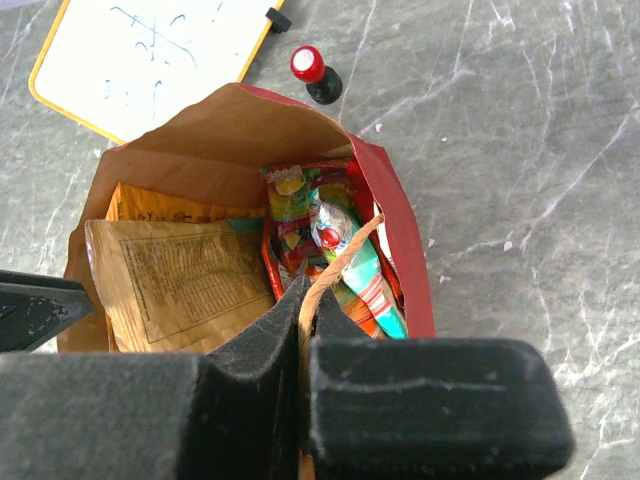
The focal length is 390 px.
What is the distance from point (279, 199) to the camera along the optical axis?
41.6 centimetres

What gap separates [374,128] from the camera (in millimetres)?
461

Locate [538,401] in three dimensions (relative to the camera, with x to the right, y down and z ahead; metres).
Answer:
(0.019, 0.015, 0.035)

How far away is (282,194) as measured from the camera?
41.4 centimetres

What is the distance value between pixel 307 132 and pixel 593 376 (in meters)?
0.355

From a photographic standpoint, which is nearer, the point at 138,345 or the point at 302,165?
the point at 138,345

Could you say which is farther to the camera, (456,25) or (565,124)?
(456,25)

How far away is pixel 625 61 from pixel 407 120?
216mm

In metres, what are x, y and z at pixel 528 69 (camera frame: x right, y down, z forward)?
(0.212, -0.177, 0.410)

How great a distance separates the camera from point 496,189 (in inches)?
16.29

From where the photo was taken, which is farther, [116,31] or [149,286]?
[116,31]

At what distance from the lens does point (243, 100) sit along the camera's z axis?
0.231 m

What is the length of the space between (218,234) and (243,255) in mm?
37

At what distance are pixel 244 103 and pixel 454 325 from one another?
0.314 metres

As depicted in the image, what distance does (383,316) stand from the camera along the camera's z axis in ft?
0.991

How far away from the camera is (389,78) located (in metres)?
0.459

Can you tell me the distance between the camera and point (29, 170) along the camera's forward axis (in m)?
0.651
